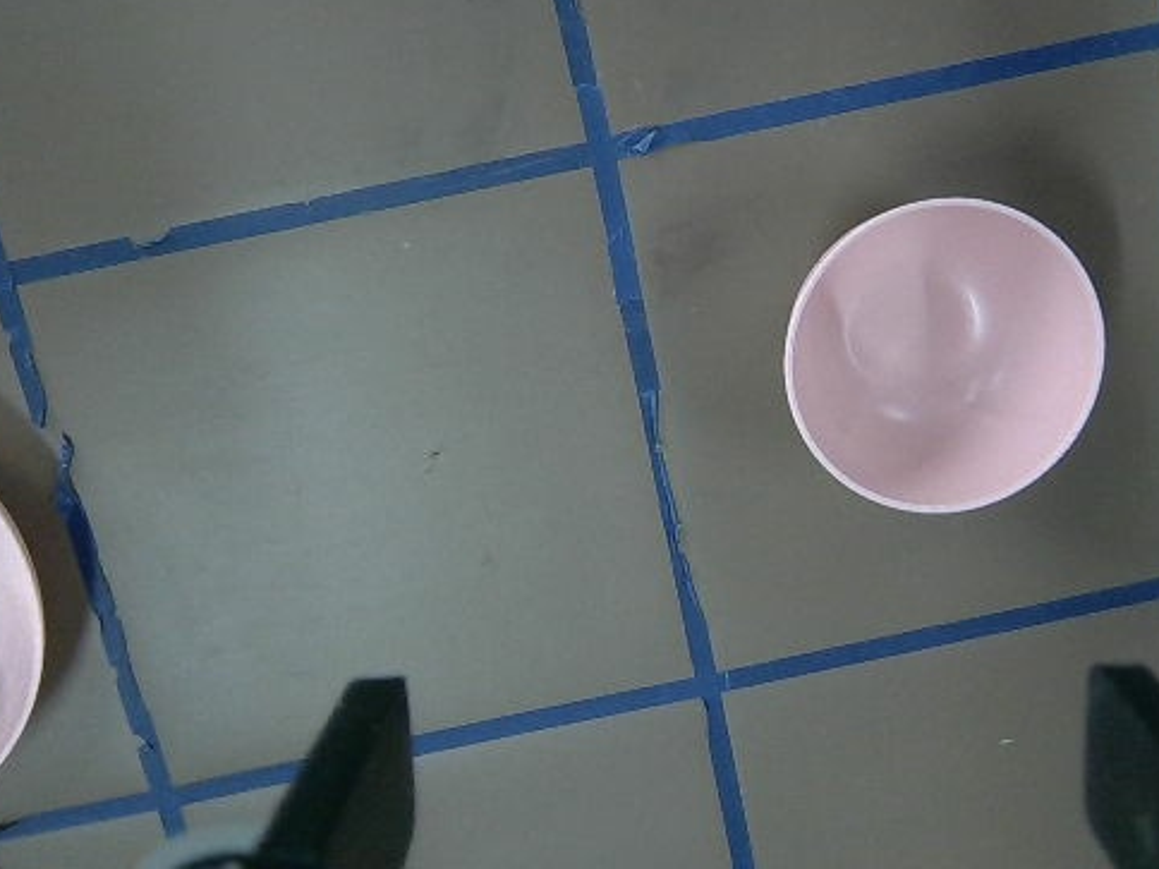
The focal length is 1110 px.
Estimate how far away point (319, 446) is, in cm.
45.8
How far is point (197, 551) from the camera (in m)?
0.463
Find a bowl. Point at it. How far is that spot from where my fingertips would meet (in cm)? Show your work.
Where the fingertips would meet: pixel (741, 698), depth ≈ 16.0 cm
Bowl: pixel (944, 365), depth ≈ 46.0 cm
Forward = object depth − fingertip depth = 46.0 − 16.0 = 30.0 cm
Right of the fingertips ≈ 10.7 cm
Down from the fingertips ≈ -3.0 cm
Straight-line distance = √(forward² + right² + down²) = √(30.0² + 10.7² + (-3.0)²) = 32.0 cm
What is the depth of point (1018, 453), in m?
0.432
